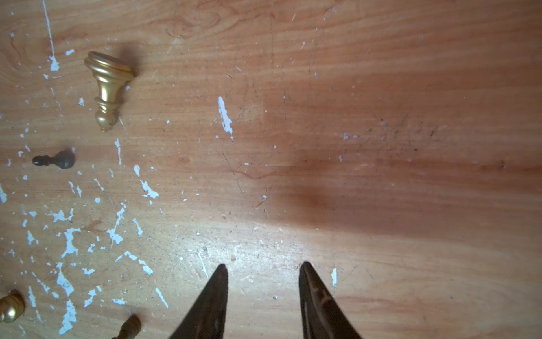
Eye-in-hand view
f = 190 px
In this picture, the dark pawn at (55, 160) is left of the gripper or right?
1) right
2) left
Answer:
2
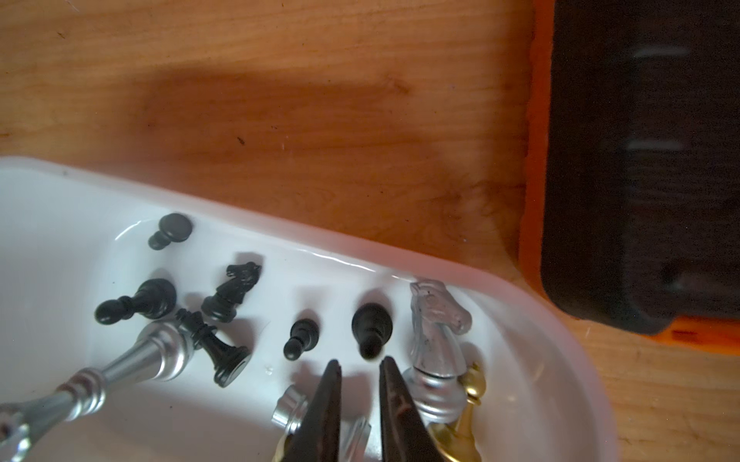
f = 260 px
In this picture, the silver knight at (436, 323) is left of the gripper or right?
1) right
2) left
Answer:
1
